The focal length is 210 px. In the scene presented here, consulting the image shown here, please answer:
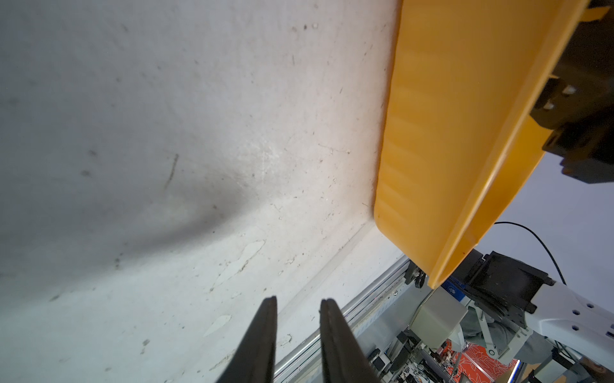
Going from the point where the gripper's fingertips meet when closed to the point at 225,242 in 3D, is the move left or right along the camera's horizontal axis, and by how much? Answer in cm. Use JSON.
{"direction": "left", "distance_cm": 3.9}

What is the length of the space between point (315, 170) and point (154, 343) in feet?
0.395

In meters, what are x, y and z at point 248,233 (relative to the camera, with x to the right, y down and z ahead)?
(-0.029, 0.022, 0.116)

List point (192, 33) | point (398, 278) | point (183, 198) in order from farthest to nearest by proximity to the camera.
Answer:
point (398, 278), point (183, 198), point (192, 33)

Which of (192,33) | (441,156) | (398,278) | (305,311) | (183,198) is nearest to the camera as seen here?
(192,33)

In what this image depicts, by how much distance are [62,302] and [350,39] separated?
0.149 m

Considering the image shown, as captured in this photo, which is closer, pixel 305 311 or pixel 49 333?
pixel 49 333

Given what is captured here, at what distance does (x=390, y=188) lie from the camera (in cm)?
14.9

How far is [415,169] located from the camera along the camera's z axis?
0.124 meters

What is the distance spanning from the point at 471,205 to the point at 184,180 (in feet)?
0.420

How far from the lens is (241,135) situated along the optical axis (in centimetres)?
8.8

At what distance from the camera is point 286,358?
9.18 inches

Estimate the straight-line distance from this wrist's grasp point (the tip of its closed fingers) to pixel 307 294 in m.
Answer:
0.103

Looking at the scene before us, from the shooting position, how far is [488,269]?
352 millimetres

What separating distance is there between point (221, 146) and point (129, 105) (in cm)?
3.0

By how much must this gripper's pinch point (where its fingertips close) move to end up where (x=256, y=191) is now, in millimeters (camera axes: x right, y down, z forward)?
(-22, -49, 11)

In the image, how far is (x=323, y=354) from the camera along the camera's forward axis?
7.5cm

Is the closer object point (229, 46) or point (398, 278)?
point (229, 46)

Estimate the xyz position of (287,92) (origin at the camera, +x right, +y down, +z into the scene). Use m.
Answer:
(-0.006, -0.038, 0.090)

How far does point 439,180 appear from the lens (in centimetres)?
11.3

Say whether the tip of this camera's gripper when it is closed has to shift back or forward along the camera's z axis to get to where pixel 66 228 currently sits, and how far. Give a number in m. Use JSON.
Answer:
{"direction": "back", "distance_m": 0.027}

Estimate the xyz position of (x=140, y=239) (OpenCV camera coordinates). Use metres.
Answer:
(-0.063, 0.018, 0.084)

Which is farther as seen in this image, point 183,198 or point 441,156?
point 441,156

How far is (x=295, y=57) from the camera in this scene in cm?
8.5

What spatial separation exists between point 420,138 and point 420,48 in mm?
39

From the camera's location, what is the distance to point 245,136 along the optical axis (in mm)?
89
